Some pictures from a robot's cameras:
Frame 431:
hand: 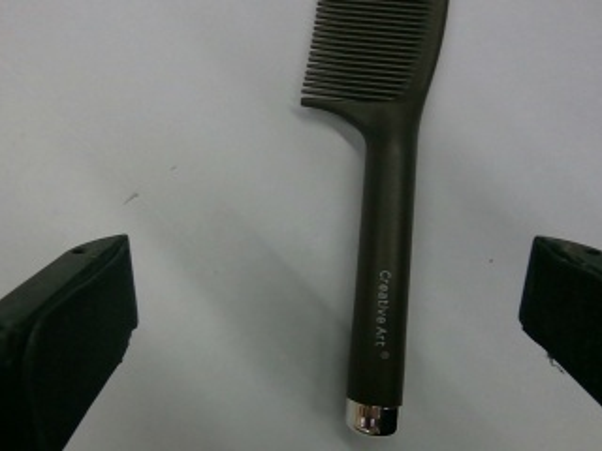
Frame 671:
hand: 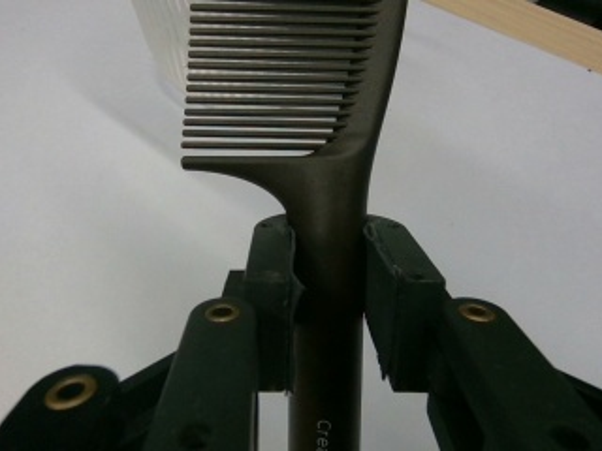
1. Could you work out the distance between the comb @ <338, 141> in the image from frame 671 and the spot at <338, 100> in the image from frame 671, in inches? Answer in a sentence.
From the comb @ <338, 141> in the image from frame 671 to the spot at <338, 100> in the image from frame 671 it is 0.3 inches.
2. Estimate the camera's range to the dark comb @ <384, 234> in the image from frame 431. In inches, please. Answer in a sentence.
Judging by eye, the dark comb @ <384, 234> in the image from frame 431 is 5.6 inches from the camera.
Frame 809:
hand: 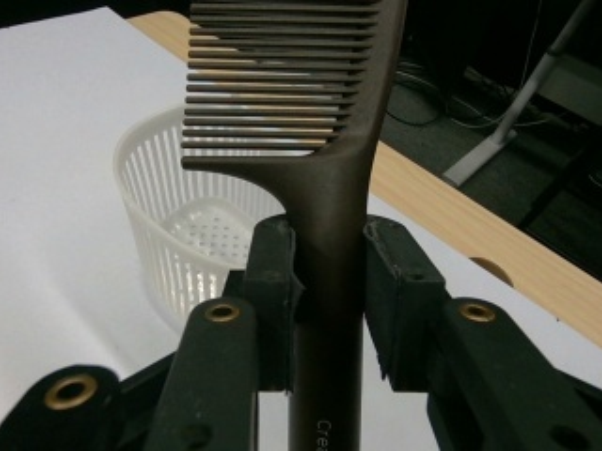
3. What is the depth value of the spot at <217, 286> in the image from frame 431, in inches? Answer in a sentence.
The estimated depth of the spot at <217, 286> in the image from frame 431 from the camera is 6.0 inches.
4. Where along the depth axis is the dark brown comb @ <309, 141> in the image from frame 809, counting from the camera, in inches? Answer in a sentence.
Along the camera's viewing axis, the dark brown comb @ <309, 141> in the image from frame 809 is 3.2 inches out.
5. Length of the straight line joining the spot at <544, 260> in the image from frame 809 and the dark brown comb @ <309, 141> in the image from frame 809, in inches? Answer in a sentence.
The segment joining the spot at <544, 260> in the image from frame 809 and the dark brown comb @ <309, 141> in the image from frame 809 has a length of 14.7 inches.
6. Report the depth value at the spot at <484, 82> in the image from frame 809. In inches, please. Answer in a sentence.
Measured from the camera, the spot at <484, 82> in the image from frame 809 is 70.5 inches away.
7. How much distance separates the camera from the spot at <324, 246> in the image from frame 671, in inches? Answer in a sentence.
The spot at <324, 246> in the image from frame 671 lies at roughly 3.2 inches from the camera.
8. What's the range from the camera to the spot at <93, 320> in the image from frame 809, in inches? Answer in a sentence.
The spot at <93, 320> in the image from frame 809 is at a depth of 9.9 inches.
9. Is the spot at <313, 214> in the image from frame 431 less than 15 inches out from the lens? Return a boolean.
True
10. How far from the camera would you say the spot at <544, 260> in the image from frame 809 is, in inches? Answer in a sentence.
In camera coordinates, the spot at <544, 260> in the image from frame 809 has a depth of 14.9 inches.
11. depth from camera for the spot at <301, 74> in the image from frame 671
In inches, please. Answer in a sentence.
The camera sees the spot at <301, 74> in the image from frame 671 at a depth of 3.1 inches.
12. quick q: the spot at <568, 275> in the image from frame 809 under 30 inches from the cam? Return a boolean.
True
